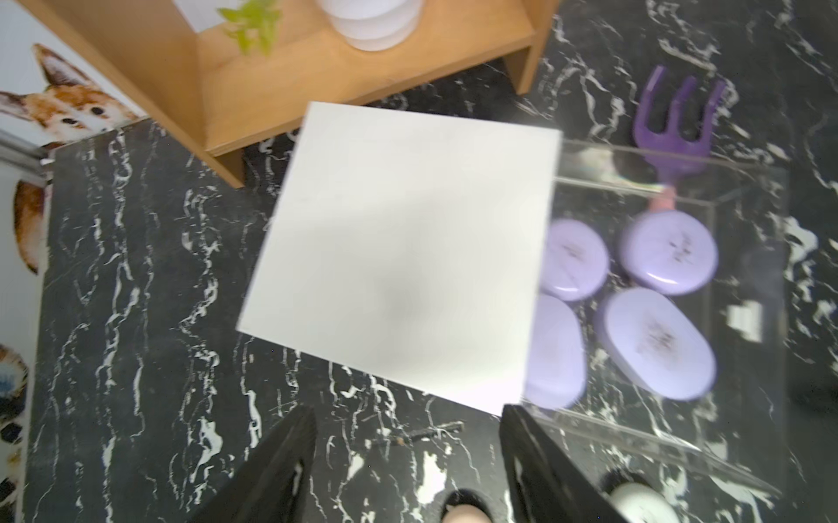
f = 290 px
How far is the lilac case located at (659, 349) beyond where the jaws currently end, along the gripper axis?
approximately 5.8 centimeters
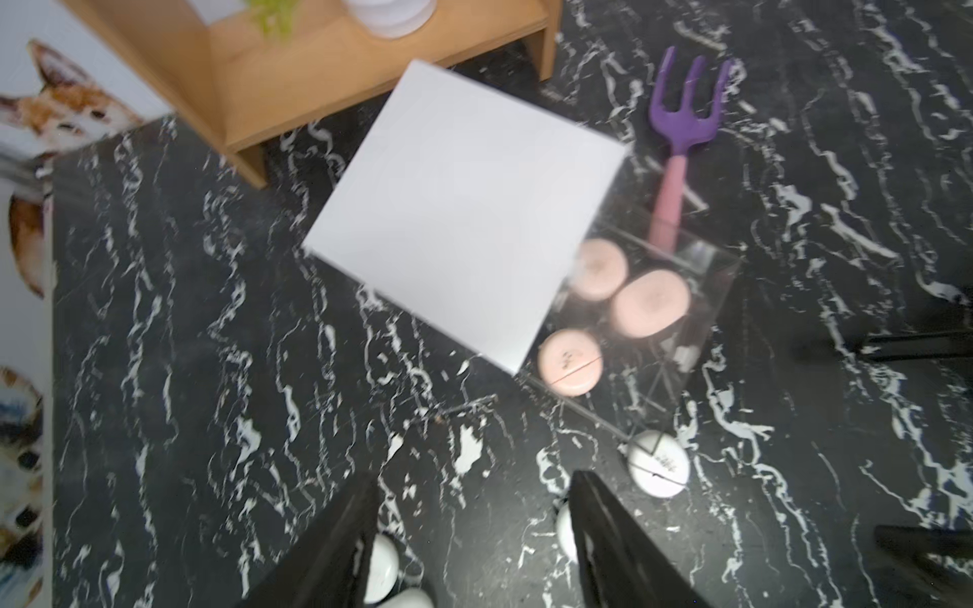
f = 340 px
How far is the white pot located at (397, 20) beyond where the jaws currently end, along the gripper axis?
approximately 33.6 centimeters
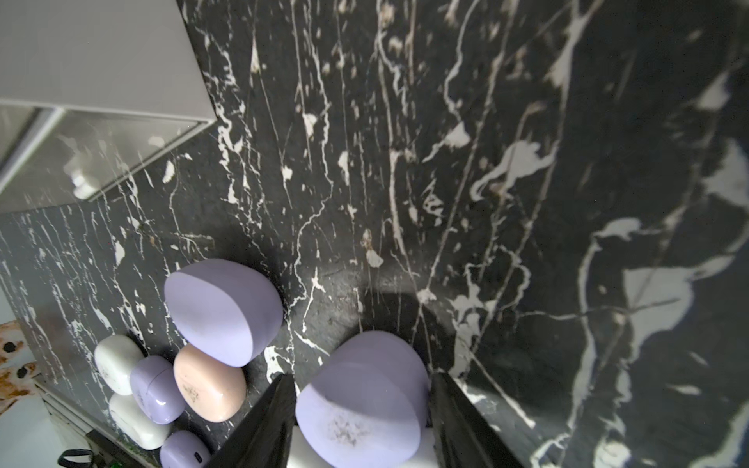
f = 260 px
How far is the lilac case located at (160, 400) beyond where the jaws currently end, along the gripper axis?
approximately 5.6 centimeters
